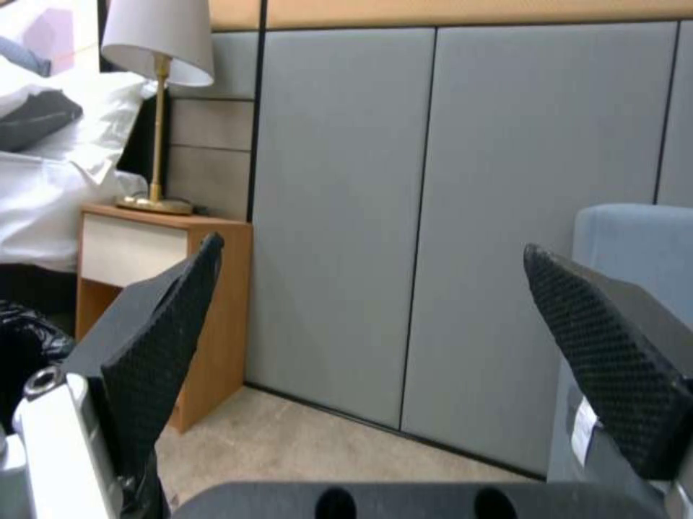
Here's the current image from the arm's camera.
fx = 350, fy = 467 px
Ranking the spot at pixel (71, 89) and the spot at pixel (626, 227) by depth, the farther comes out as the spot at pixel (71, 89).
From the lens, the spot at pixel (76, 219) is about 100 centimeters away.
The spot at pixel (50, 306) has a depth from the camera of 98 centimeters.
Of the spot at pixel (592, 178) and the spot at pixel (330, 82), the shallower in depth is the spot at pixel (592, 178).
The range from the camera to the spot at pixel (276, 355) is 117 centimeters.
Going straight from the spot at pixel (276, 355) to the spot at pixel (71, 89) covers 93 centimeters.
